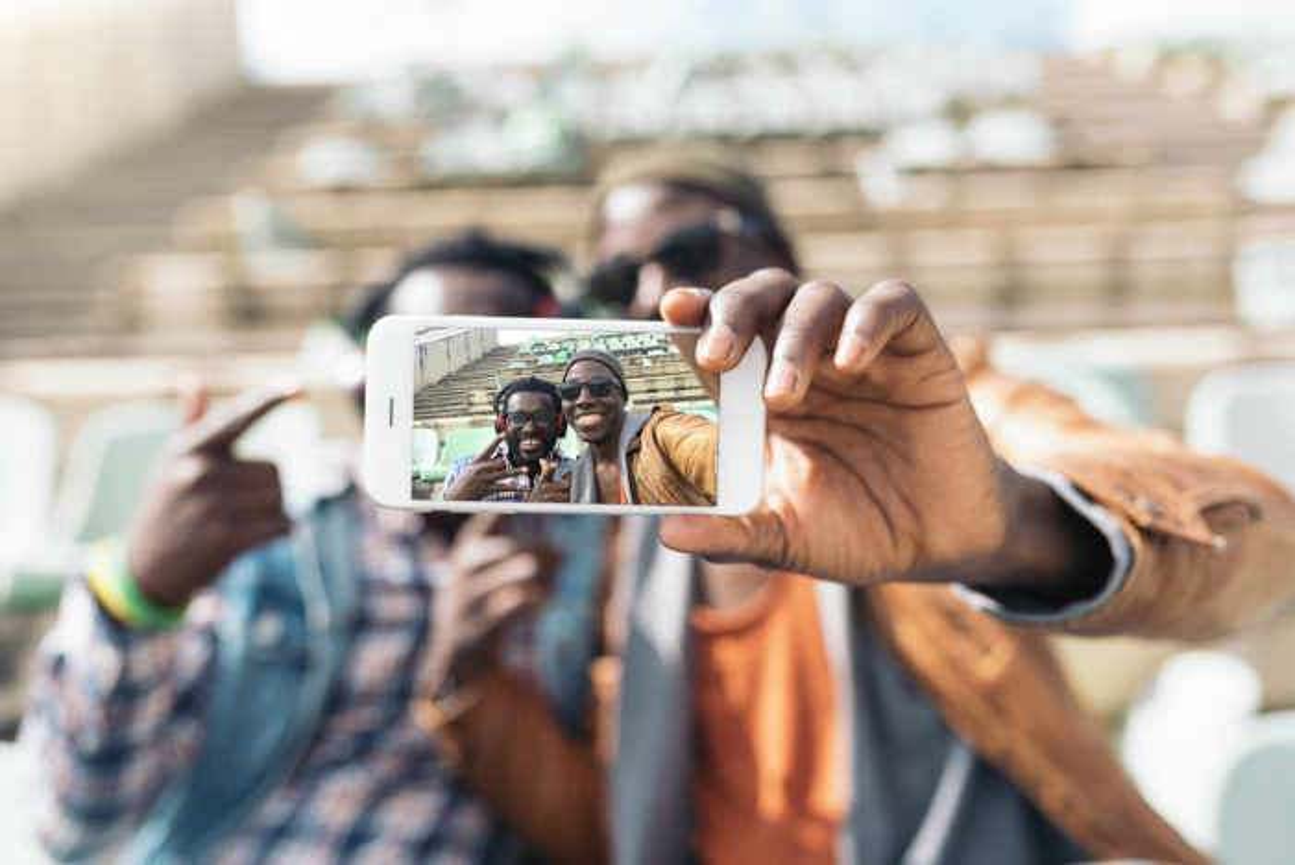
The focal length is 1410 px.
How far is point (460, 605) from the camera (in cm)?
78.1
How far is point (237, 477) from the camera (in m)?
0.708
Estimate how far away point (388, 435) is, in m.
0.536
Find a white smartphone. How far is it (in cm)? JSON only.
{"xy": [556, 416], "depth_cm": 52.4}
